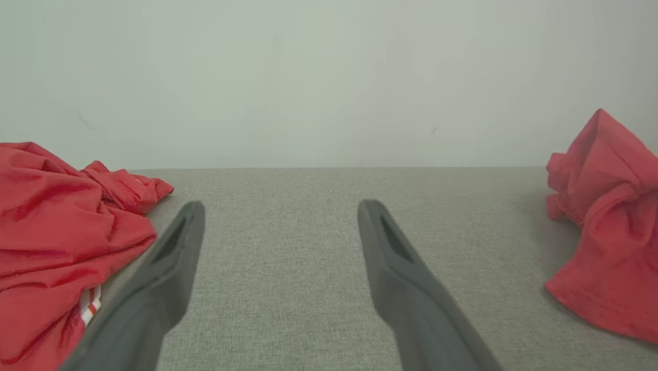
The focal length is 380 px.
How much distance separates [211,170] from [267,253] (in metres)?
0.199

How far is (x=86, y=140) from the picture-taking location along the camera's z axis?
1.932ft

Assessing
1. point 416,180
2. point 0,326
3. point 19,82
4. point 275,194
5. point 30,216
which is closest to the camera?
point 0,326

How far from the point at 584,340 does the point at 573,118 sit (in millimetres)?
559

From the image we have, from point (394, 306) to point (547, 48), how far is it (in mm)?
699

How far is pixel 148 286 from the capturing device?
0.235 ft

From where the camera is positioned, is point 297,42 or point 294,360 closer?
point 294,360

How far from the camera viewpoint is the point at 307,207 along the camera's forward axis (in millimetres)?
378

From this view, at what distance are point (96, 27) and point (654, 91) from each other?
0.932 meters

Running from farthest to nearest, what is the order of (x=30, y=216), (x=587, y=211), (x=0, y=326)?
(x=587, y=211), (x=30, y=216), (x=0, y=326)

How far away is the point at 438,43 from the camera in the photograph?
61.6cm

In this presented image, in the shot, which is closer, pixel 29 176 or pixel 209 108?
pixel 29 176

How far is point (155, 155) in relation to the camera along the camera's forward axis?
61.8 centimetres

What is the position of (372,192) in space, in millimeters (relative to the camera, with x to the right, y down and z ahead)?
(47, 8, 420)

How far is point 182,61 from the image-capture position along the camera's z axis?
0.566 meters

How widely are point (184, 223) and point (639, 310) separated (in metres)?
0.298

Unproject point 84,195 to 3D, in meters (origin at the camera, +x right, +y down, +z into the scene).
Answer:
(-0.202, 0.008, 0.282)

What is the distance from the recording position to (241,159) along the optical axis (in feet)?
2.115

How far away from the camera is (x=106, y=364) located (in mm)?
55

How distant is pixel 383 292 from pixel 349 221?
0.272 meters

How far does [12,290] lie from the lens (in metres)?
0.214

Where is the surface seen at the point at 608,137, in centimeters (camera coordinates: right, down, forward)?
(21.6, -3.7, 31.5)

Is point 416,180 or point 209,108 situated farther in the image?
point 209,108
